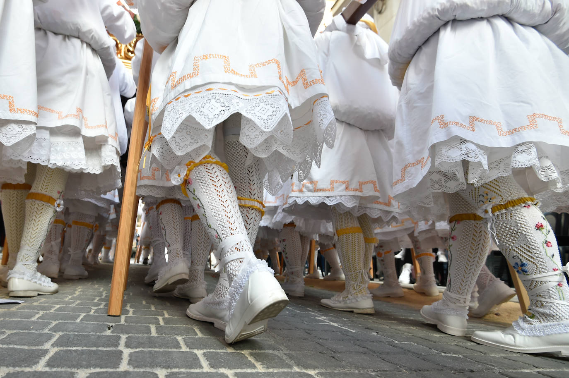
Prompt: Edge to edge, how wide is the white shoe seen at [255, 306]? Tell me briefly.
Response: Probably around 12 cm.

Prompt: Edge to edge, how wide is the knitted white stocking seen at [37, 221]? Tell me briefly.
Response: Probably around 10 cm.

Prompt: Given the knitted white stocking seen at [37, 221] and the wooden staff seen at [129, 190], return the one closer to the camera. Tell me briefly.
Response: The wooden staff, it seems.

